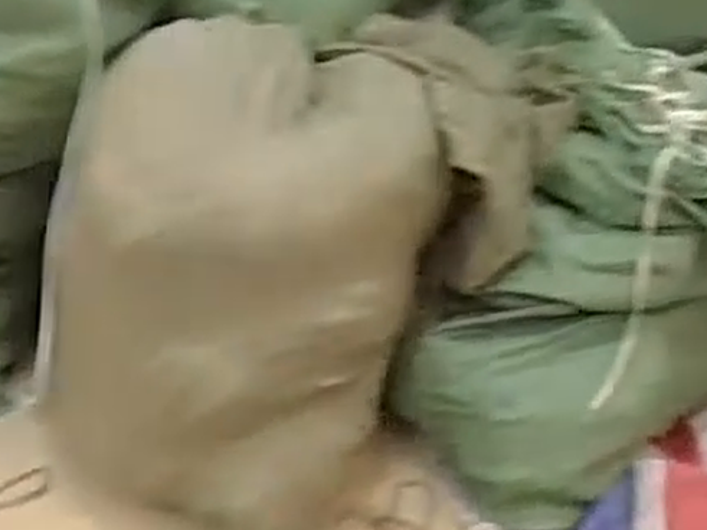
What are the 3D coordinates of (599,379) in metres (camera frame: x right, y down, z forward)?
(0.279, 0.130, 1.210)

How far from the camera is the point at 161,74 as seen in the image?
107.0 cm

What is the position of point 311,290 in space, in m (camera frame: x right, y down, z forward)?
(-0.042, 0.026, 1.113)

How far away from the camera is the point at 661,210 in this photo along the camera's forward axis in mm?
1215

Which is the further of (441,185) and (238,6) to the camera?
(238,6)

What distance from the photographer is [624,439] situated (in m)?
1.263

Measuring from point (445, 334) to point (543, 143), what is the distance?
0.259 m

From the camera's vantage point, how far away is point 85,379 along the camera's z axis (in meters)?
1.178

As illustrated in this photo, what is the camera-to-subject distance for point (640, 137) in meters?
1.243

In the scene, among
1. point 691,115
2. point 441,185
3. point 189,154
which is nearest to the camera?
point 189,154

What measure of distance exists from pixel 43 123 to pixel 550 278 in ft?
1.985

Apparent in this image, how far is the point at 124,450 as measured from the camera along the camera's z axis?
3.848 feet

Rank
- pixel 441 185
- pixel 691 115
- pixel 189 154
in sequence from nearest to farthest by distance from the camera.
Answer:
pixel 189 154 < pixel 441 185 < pixel 691 115

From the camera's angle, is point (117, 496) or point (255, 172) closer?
point (255, 172)

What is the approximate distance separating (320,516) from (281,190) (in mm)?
379

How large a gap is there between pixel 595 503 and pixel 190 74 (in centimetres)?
67.3

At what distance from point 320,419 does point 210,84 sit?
0.372 m

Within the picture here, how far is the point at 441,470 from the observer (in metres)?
1.289

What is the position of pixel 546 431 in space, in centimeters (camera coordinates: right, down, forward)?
(22.1, 19.0, 122.4)

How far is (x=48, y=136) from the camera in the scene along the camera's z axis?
1257 millimetres

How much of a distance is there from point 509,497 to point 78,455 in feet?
1.605

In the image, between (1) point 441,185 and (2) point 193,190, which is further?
(1) point 441,185

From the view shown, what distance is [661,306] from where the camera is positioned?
1277 millimetres
